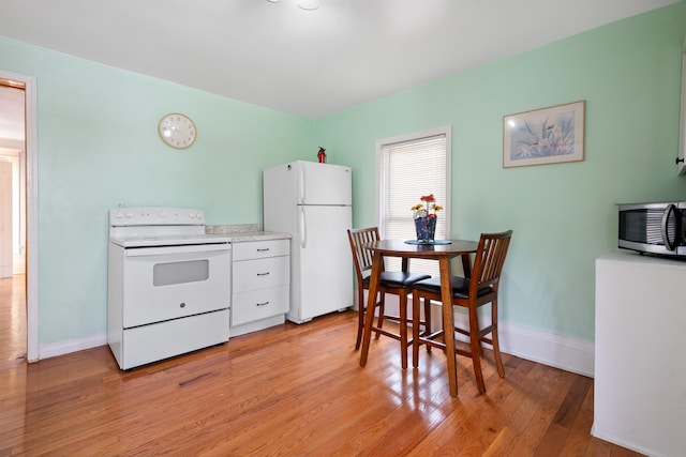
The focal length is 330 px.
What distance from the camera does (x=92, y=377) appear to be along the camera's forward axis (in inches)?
87.6

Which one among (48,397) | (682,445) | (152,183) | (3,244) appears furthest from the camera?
(3,244)

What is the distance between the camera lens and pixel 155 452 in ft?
4.99

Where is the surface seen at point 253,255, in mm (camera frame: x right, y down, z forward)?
(-838, 251, 3070)

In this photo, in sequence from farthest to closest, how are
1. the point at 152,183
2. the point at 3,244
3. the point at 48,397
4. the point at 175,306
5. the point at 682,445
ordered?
the point at 3,244 > the point at 152,183 > the point at 175,306 > the point at 48,397 > the point at 682,445

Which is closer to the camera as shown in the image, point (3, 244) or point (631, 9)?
point (631, 9)

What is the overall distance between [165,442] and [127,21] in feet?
8.22

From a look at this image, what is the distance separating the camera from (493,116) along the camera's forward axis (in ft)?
8.86

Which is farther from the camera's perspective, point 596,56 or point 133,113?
point 133,113

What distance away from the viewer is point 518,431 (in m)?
1.65

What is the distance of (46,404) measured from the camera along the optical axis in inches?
75.0

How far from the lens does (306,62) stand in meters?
2.71

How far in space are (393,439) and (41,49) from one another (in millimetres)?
3563

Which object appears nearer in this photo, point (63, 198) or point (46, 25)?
point (46, 25)

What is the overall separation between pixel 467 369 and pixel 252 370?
1519mm

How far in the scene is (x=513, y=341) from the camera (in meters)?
2.60

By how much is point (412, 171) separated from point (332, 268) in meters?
1.31

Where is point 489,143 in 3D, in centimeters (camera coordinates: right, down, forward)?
(122, -70, 273)

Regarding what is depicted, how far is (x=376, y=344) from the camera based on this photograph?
280 cm

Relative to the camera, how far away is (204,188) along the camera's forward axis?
10.9 ft

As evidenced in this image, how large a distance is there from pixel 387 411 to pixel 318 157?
277 cm

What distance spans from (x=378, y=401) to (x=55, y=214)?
276 centimetres

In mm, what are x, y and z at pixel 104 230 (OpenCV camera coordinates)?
(-1995, 18, 2744)
